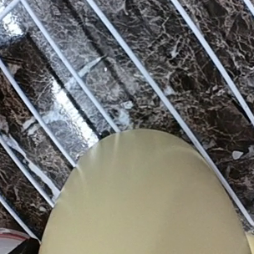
**What depth would a depth sensor at the camera report for the point at x=160, y=134 in centimeters? Return JSON.**
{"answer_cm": 14.5}

**Looking at this photo, is the point at x=222, y=124 or the yellow mug near x=142, y=222 farther from where the picture was taken? Return JSON.**
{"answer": "point at x=222, y=124"}

**Camera-to-point at x=201, y=235 range in centimeters? Return JSON.**
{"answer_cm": 7.1}

**how much farther is the point at x=47, y=96 compared to the point at x=92, y=185
Use centimeters. Return JSON.**
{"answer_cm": 7.1}

**Depth of the point at x=36, y=158 from the viewer in centimeters? Return JSON.**
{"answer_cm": 18.3}

**Camera distance of the point at x=28, y=84 in centimeters? Return JSON.**
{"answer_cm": 17.0}

**The point at x=160, y=134 is how far from the yellow mug near x=142, y=222 in centimeters? Return JSON.**
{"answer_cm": 7.6}

